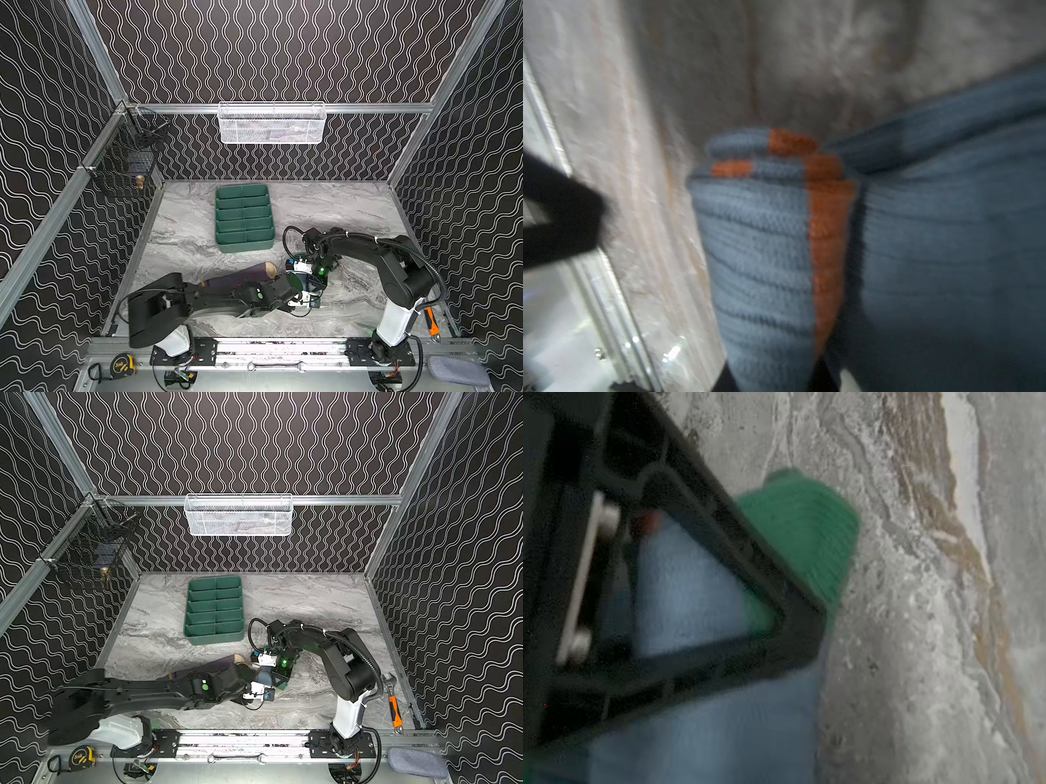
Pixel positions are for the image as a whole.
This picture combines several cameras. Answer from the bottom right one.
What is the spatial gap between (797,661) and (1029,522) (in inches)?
2.35

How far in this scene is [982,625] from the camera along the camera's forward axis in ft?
0.42

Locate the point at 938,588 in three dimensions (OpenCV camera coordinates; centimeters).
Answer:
(3.7, 0.1, 13.3)

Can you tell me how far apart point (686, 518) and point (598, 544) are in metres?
0.02

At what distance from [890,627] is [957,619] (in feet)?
0.05

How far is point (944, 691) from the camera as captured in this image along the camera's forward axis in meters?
0.13

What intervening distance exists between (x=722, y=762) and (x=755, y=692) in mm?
18

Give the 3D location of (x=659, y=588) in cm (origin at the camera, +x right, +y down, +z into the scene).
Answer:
(-2.9, 0.0, 11.5)

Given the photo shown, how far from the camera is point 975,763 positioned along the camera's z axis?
0.12 meters

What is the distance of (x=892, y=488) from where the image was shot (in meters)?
0.14

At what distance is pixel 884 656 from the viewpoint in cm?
13.7

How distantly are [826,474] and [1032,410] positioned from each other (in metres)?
0.05

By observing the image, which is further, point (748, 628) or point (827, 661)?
point (827, 661)

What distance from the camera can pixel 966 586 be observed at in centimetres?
13.0

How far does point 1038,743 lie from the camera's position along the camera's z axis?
120 millimetres

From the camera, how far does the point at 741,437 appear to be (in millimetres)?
165

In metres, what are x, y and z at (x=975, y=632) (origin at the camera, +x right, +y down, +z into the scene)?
(0.044, 0.011, 0.128)

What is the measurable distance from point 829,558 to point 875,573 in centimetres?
1.4

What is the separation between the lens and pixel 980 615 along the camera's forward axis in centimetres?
12.8
